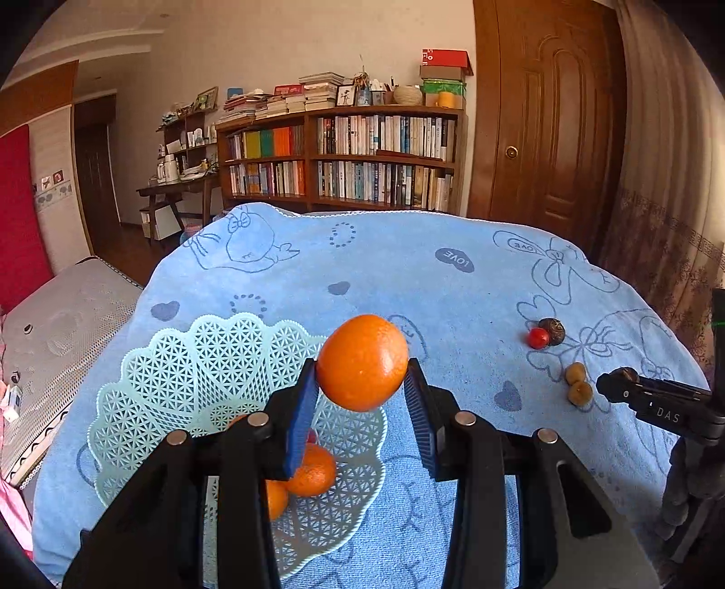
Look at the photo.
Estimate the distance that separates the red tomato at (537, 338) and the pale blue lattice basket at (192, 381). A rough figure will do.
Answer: Roughly 37 cm.
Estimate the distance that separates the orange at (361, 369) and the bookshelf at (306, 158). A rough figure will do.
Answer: Roughly 158 cm.
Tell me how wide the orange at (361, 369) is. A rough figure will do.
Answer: I'd put it at 4 cm.
